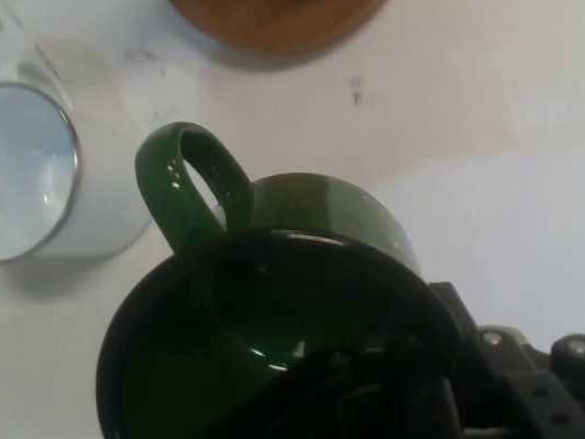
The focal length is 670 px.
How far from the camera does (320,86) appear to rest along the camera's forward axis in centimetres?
36.0

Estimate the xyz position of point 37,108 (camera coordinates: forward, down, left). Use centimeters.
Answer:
(34.0, -5.6, 12.8)

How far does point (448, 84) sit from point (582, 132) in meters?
0.068

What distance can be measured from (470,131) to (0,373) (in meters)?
0.308

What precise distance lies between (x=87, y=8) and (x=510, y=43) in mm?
248

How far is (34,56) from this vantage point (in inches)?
16.45

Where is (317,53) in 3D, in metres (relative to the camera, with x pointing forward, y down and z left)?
(0.361, -0.090, -0.014)

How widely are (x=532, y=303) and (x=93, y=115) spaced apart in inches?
10.55

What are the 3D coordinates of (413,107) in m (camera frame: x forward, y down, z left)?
(0.343, -0.058, -0.062)

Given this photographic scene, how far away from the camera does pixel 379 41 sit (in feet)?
1.152

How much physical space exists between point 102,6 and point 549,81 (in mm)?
260

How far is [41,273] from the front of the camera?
407mm

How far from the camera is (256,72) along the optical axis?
1.220ft

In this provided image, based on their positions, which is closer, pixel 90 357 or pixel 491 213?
pixel 491 213

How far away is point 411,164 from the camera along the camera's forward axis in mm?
342

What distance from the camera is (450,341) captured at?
0.458 feet

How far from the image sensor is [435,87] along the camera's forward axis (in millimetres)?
340

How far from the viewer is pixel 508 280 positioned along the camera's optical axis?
324 millimetres

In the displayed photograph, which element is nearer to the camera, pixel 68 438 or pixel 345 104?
pixel 345 104

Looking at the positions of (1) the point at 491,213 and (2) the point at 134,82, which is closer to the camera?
(1) the point at 491,213

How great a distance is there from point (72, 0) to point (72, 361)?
0.217m
